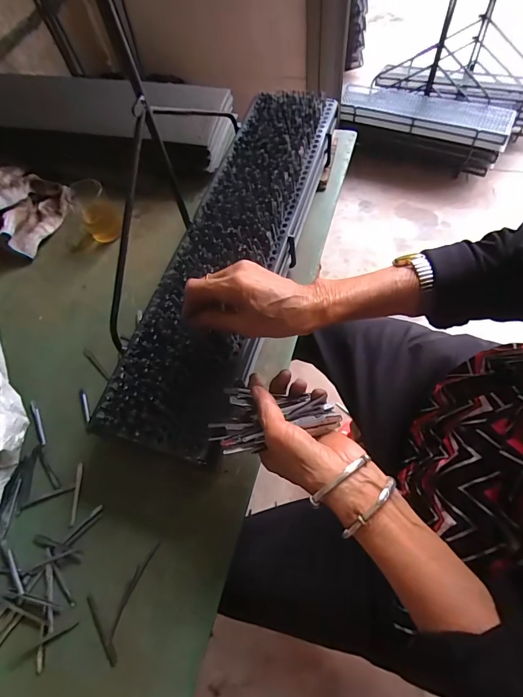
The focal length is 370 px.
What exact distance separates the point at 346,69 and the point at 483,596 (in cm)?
241.8

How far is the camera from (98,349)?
0.51 metres

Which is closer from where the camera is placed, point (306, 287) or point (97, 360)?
point (306, 287)

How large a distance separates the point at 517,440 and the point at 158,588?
1.199ft

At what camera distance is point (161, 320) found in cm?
42.7

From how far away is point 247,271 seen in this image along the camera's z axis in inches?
12.92

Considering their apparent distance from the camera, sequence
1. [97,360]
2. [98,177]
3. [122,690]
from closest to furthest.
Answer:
[122,690]
[97,360]
[98,177]

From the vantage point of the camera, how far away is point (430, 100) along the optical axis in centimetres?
139.2

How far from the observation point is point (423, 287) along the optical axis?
0.36m

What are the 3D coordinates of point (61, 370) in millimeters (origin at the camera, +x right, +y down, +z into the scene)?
(-279, 30, 510)

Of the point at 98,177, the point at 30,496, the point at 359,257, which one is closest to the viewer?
the point at 30,496

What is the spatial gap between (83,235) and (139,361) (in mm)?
339

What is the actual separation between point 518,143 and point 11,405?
6.175 ft

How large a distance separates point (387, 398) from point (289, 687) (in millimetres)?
735

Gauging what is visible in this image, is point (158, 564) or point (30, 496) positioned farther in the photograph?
point (30, 496)

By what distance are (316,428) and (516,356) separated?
0.24 m

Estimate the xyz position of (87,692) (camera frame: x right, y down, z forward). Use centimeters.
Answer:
(-16.5, 32.9, 34.9)

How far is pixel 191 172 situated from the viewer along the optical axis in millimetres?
639

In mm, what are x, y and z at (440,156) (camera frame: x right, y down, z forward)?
(662, -709, 1351)

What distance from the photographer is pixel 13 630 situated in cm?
37.2

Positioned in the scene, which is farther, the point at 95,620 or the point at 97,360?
the point at 97,360

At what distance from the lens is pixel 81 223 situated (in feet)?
2.03

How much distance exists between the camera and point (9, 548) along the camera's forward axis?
0.41m
